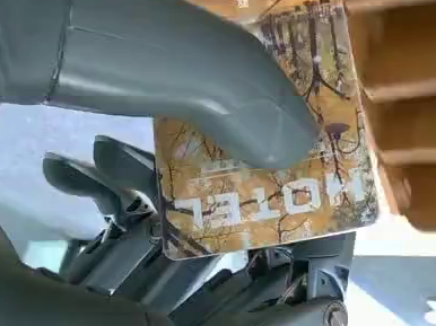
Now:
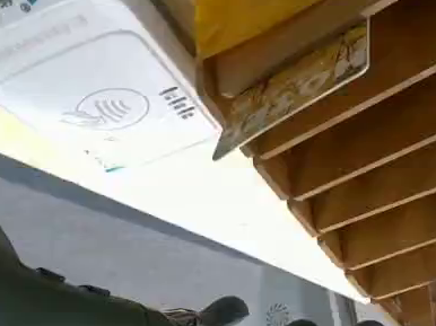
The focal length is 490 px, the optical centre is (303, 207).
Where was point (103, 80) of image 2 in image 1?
out of view
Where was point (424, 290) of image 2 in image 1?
out of view
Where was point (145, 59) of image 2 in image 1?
out of view
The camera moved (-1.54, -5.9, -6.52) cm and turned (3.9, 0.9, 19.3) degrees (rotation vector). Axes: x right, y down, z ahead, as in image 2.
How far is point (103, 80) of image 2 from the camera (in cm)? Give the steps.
Match in image 1: out of view, so can't triangulate
Depth: about 20.3 cm
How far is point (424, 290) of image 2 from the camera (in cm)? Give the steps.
Match in image 1: out of view, so can't triangulate
Depth: about 23.7 cm
